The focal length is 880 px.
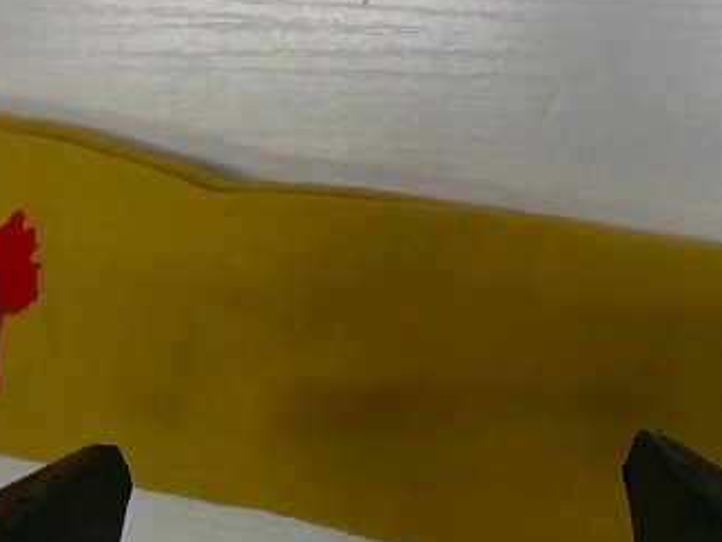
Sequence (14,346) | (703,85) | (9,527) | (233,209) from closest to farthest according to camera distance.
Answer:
1. (9,527)
2. (703,85)
3. (233,209)
4. (14,346)

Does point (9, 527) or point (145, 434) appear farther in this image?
point (145, 434)

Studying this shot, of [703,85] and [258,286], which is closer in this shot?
[703,85]

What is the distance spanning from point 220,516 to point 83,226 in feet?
0.26

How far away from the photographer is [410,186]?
18.6cm

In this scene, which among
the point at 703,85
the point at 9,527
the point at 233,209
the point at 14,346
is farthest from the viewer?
the point at 14,346

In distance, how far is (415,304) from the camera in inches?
7.14

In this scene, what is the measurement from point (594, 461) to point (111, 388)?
0.361 ft

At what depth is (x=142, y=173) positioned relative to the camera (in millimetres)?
193

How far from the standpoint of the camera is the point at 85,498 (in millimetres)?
131

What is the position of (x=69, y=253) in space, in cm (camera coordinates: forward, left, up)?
(20.1, 6.5, 0.4)

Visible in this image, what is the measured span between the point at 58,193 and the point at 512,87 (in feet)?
0.33

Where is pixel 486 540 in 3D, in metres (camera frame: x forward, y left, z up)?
(0.190, -0.028, -0.060)

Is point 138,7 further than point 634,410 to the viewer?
Yes

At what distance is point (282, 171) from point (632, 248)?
76 millimetres

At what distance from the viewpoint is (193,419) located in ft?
0.66

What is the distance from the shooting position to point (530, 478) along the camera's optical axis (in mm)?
183

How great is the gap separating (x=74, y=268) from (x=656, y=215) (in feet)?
0.42

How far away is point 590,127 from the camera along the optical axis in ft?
0.57

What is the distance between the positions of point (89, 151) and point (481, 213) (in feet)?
0.28

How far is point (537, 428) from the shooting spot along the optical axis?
181 mm

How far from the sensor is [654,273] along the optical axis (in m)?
0.17

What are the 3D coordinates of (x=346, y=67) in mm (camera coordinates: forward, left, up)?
(186, 3, 42)
